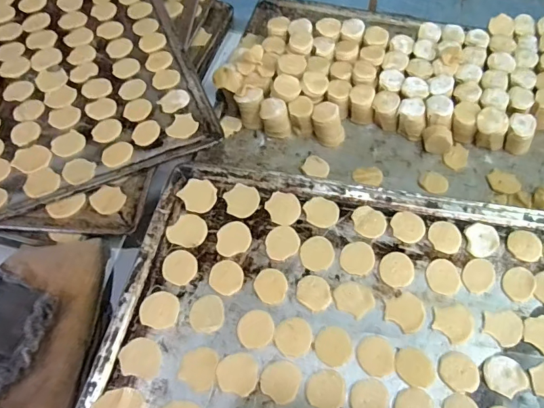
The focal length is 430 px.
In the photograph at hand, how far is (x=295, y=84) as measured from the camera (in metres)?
0.506

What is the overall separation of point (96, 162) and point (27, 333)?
0.571 ft

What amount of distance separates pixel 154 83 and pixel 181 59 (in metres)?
0.042

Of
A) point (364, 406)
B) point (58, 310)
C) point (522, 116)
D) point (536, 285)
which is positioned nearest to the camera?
point (364, 406)

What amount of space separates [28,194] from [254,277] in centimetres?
23.9

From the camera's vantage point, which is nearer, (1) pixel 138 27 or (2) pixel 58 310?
(2) pixel 58 310

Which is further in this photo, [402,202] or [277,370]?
[402,202]

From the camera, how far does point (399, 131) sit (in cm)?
51.4

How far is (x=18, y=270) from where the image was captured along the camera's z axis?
1.331 ft

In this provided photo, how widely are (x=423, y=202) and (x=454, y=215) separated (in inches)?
1.19

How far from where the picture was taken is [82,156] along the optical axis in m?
0.463

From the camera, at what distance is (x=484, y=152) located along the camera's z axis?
1.620 ft

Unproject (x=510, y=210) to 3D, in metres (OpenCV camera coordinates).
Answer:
(0.222, 0.007, 0.376)

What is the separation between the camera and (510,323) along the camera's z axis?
1.081ft

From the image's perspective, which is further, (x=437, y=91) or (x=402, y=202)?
(x=437, y=91)

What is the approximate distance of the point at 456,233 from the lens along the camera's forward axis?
0.369 metres

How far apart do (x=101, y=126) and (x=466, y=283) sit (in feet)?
1.298

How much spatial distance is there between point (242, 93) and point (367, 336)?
31.0 cm

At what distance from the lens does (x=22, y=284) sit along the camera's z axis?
39.5 centimetres

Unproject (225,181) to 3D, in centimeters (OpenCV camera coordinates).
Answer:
(-4.0, -2.0, 41.5)

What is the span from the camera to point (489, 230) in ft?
1.209

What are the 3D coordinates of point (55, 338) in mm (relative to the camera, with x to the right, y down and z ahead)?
(-170, 109, 364)

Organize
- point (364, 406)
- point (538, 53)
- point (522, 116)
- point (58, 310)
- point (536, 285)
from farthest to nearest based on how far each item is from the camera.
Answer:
point (538, 53) → point (522, 116) → point (58, 310) → point (536, 285) → point (364, 406)
